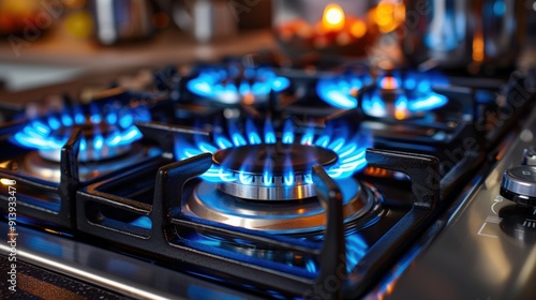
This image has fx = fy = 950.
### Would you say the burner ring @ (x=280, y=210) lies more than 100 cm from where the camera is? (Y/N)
N

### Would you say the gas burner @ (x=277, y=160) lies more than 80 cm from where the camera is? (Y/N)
N

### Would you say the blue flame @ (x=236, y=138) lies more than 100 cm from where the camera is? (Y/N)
N

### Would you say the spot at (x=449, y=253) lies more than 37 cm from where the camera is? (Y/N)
Y

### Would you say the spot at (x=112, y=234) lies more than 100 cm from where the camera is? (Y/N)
N

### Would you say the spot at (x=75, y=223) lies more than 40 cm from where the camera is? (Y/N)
Y

